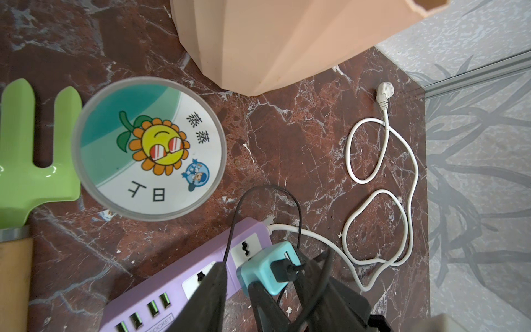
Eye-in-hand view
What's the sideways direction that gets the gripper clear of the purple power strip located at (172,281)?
Right.
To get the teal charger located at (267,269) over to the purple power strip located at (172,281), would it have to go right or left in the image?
Left.
